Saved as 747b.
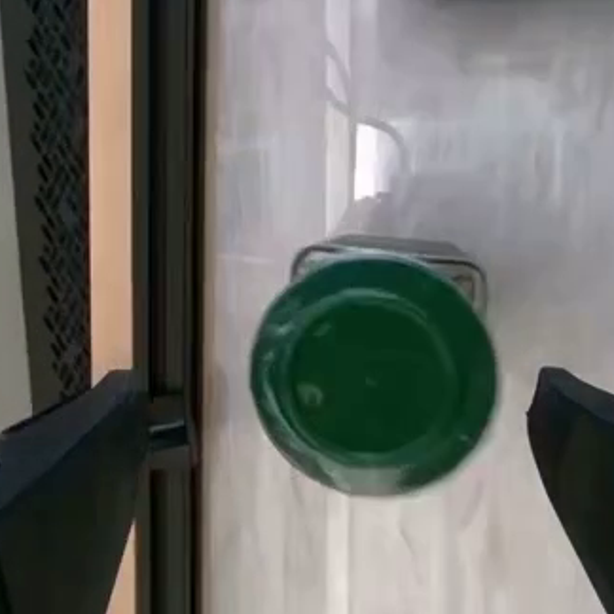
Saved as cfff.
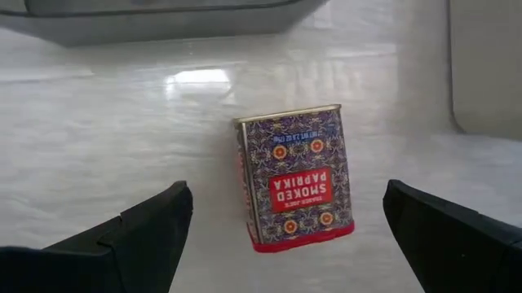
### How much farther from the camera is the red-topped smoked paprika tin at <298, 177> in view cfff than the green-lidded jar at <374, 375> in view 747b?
4.1cm.

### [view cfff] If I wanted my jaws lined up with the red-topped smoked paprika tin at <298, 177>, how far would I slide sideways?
1.0cm to the right.

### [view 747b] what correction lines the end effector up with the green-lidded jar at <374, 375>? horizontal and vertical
0.8cm to the right; 0.2cm up.

